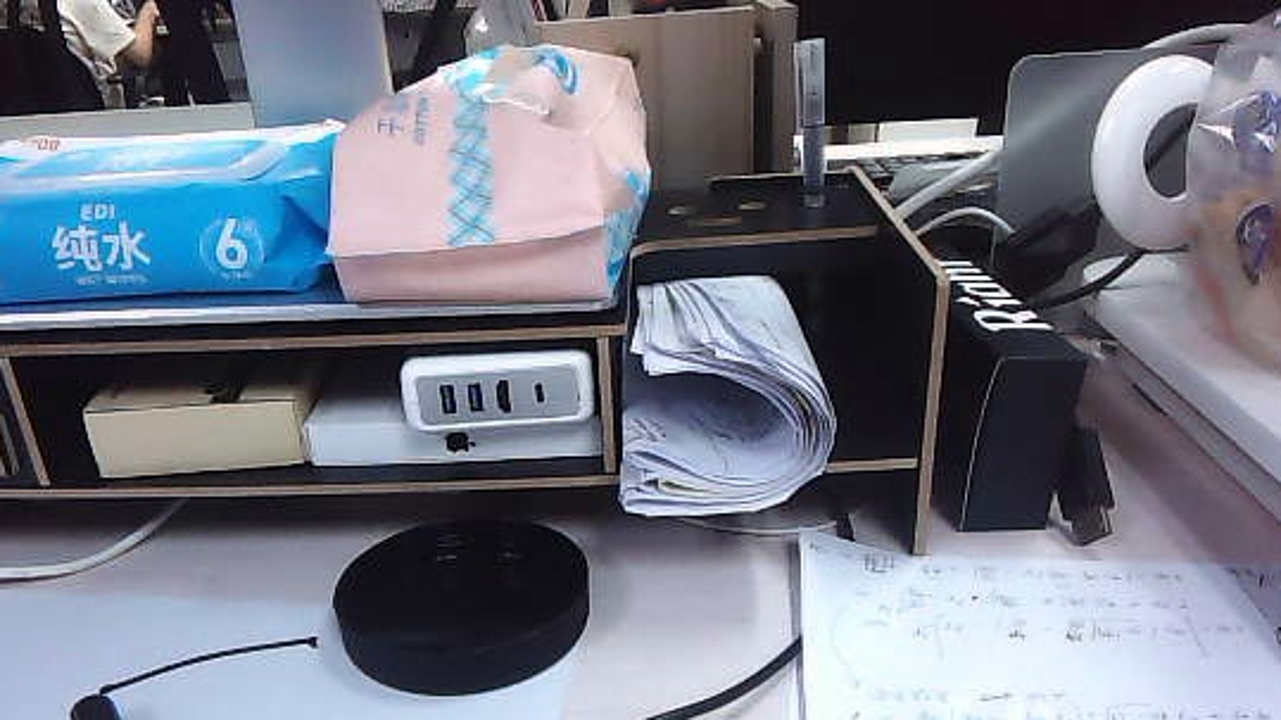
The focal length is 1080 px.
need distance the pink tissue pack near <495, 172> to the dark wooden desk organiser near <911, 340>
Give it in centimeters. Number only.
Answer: 18.2
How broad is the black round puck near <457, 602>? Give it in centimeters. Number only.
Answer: 9.7
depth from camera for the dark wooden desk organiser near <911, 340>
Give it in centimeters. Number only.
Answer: 44.3
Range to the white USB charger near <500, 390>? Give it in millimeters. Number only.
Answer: 432
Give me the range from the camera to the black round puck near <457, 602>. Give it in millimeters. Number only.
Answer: 420
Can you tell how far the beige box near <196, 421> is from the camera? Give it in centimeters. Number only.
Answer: 45.4
